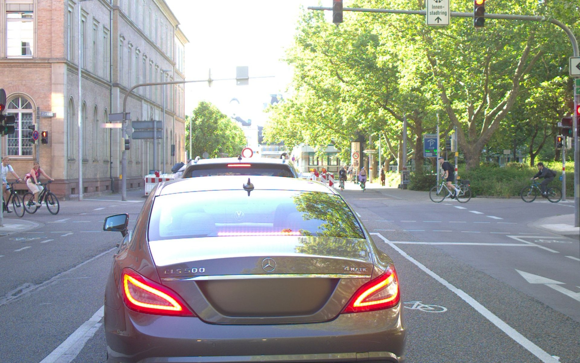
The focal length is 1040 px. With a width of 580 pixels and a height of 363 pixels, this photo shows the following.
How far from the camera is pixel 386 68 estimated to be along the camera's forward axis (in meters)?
65.4

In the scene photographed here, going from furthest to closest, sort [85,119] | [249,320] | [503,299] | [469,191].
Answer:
[85,119], [469,191], [503,299], [249,320]

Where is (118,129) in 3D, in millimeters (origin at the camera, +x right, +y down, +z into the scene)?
(-9180, -2589, 56156)

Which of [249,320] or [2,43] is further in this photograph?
[2,43]

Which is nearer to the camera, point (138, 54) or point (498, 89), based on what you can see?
point (498, 89)

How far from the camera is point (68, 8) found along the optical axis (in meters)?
44.2

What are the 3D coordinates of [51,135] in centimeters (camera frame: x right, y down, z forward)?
(-1009, -181, 4410)

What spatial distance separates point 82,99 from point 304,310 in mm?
42075

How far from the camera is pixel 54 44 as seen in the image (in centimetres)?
4430

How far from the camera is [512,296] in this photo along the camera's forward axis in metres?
12.3

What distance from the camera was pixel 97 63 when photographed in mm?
49943

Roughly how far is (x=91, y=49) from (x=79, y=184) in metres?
7.98

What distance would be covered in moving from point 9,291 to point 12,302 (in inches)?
38.1

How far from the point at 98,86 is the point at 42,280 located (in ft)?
122

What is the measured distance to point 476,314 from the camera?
35.3ft

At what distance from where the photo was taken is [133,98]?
59.4 meters

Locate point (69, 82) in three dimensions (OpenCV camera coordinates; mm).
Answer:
(-9361, -4066, 44276)

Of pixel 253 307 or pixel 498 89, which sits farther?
pixel 498 89

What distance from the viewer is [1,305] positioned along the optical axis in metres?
11.7

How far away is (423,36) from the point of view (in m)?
47.3

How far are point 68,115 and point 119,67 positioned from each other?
40.6ft

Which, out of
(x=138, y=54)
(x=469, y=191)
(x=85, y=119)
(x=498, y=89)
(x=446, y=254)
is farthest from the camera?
(x=138, y=54)

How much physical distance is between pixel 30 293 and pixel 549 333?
6420 millimetres
